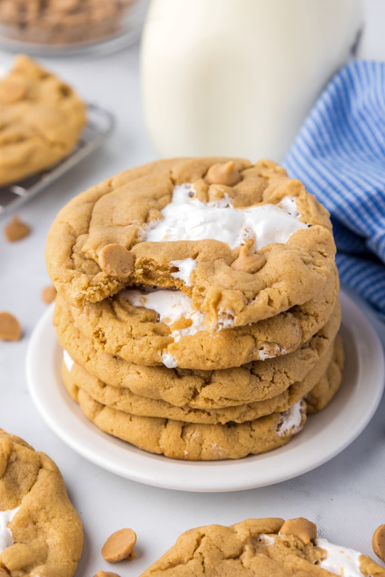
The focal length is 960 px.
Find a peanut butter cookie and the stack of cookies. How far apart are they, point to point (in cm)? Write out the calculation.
Peanut butter cookie: pixel (195, 238), depth: about 30.6 cm
Stack of cookies: pixel (198, 305), depth: about 28.7 cm
Difference in the image plane: about 2.1 cm
Depth difference = 30.6 - 28.7 = 1.9 cm
Distance = sqrt(difference in the image plane^2 + depth difference^2) = sqrt(2.1^2 + 1.9^2) = 2.8 cm
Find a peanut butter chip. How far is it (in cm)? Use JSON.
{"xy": [300, 529], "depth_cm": 29.1}
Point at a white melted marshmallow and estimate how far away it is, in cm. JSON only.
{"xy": [224, 221], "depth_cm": 30.9}
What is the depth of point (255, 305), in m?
0.28
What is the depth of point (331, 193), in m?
0.38
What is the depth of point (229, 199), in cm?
32.4
